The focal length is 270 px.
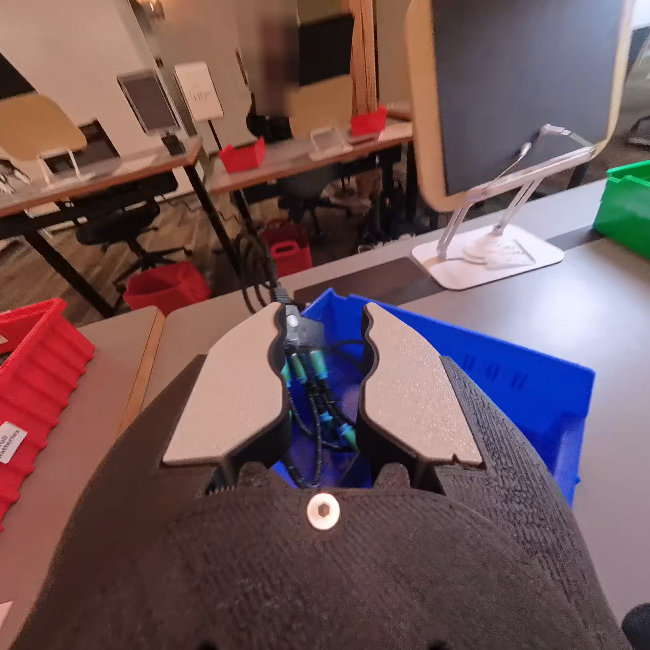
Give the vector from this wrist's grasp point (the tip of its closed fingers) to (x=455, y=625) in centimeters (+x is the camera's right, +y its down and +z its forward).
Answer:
(1.9, 5.1, -10.6)

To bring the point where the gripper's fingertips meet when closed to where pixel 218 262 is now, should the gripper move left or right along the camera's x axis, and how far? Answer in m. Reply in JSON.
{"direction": "left", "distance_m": 0.921}

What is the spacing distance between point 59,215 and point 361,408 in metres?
1.954

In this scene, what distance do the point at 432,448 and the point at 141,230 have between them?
250.5 centimetres

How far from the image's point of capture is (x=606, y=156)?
246.1cm

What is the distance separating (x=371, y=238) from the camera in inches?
76.82

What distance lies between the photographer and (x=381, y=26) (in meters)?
3.567

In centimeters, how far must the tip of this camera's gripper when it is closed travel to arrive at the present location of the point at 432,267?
44.6

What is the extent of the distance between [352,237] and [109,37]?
11.425 ft

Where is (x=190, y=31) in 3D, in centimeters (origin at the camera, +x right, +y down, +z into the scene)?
(-208.0, -454.5, 422.6)

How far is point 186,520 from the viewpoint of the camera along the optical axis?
0.048m

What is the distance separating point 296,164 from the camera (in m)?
1.444

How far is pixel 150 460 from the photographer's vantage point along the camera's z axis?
0.202ft

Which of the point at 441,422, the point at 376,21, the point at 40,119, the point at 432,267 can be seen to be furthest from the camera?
the point at 376,21

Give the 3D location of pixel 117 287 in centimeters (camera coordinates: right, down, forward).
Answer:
(-170.3, -30.7, 223.6)

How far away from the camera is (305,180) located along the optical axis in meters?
1.579

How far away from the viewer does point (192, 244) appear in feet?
9.010

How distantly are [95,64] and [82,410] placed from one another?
4.434 meters

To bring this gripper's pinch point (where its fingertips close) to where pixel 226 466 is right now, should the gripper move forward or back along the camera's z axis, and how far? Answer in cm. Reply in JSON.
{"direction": "back", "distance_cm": 8.2}

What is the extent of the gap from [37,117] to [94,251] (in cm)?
228.5

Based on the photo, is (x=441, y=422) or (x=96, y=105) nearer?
(x=441, y=422)

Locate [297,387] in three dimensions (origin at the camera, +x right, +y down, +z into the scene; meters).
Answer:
(-0.033, 0.076, 0.332)

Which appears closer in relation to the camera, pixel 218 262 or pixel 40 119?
pixel 40 119

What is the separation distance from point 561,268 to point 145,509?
0.615 meters

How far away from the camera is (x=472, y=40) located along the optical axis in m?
0.314

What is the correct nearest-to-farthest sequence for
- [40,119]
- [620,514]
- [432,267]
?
[620,514], [432,267], [40,119]

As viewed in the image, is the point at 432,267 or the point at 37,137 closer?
the point at 432,267
